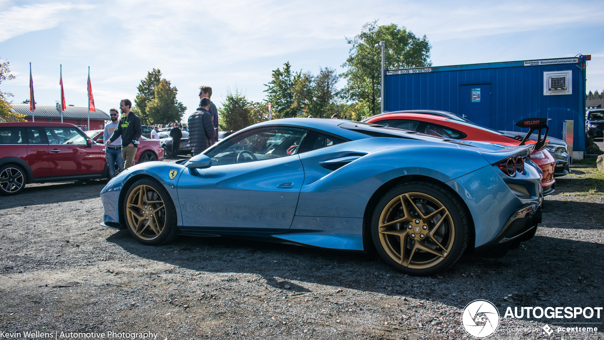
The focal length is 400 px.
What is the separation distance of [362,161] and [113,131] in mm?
6870

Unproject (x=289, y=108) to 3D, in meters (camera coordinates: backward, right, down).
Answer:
(-51.97, -1.62, -7.99)

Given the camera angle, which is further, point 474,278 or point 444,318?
point 474,278

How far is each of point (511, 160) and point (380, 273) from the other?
1.20 m

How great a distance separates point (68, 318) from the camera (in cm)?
228

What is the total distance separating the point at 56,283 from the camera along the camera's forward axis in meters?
2.86

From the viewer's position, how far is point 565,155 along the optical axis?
7.53 metres

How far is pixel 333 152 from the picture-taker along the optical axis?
3.14 m

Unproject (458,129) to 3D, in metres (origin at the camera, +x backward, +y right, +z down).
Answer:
(-5.95, 2.32, -0.60)

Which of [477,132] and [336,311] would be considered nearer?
[336,311]

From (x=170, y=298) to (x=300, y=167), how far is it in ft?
4.34

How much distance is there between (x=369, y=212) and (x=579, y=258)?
5.73ft

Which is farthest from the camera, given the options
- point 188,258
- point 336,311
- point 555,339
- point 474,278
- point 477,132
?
point 477,132

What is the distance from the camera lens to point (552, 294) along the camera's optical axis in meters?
2.48

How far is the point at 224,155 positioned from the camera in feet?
12.1

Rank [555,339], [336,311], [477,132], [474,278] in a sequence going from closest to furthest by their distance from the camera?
[555,339], [336,311], [474,278], [477,132]

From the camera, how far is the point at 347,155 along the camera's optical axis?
3.09 meters

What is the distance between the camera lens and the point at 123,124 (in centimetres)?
756

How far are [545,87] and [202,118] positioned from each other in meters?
10.7

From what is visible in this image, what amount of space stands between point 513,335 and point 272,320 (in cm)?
125

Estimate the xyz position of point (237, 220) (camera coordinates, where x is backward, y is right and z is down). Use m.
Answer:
(-3.38, -0.54, 0.43)

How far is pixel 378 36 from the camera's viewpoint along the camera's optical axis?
159 feet

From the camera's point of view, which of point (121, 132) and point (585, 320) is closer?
point (585, 320)
